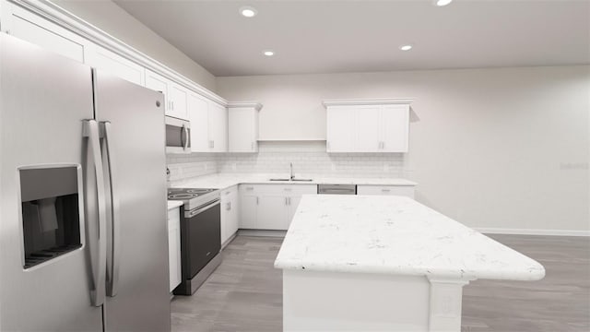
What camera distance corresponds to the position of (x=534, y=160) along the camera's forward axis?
4.27 metres

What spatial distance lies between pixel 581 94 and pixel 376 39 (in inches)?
151

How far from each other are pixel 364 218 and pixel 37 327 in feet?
4.97

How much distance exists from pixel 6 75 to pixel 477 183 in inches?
216

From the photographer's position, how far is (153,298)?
1572 mm

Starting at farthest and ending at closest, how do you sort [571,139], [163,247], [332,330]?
[571,139] → [163,247] → [332,330]

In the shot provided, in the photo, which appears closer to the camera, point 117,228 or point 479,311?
point 117,228

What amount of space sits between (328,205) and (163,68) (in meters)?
2.14

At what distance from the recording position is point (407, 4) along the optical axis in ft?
7.97

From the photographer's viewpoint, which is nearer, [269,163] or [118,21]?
[118,21]

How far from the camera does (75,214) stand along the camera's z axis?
3.48ft

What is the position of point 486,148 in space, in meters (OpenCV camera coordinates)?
(3.30, -0.29, 4.35)

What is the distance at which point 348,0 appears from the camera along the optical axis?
7.74 feet

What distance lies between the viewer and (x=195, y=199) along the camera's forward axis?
96.0 inches

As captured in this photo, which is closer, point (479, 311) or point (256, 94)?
point (479, 311)

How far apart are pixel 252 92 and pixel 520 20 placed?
12.5 ft

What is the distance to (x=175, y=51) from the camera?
343 cm

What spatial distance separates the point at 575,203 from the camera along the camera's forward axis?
4.21 meters

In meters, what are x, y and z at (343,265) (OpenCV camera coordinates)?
(0.17, 0.36, 0.91)

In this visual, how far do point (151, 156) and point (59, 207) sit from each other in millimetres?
544

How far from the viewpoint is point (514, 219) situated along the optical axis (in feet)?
14.2

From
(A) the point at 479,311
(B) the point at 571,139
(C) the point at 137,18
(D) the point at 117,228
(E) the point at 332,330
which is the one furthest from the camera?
(B) the point at 571,139

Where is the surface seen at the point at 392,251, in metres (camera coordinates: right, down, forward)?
(0.39, 0.34, 1.01)
